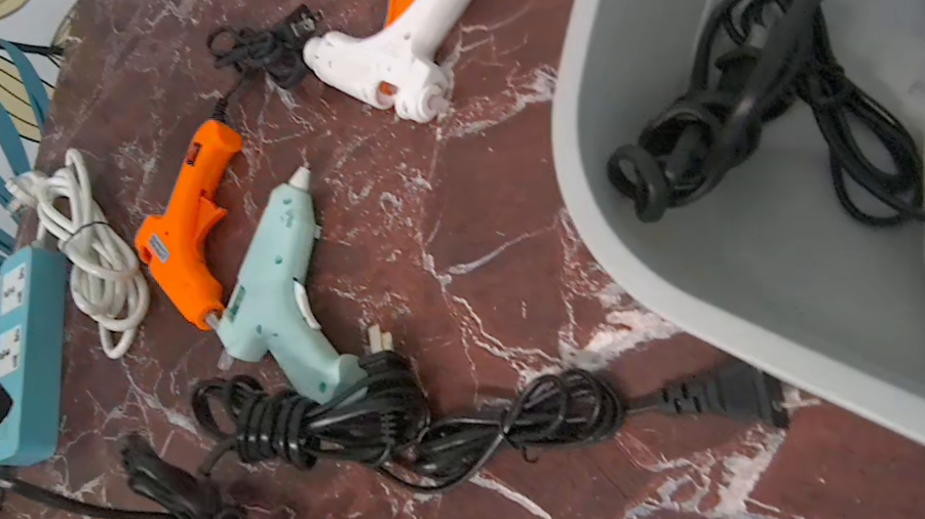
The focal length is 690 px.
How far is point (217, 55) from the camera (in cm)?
49.4
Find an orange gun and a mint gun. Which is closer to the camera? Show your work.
Orange gun: pixel (190, 231), depth ≈ 47.1 cm
Mint gun: pixel (280, 295), depth ≈ 39.4 cm
Depths: 39.4 < 47.1
Closer to the camera: mint gun
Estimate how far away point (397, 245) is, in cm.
38.5
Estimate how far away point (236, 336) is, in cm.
40.7
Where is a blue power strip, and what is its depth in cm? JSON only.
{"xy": [25, 348], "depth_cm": 53.9}
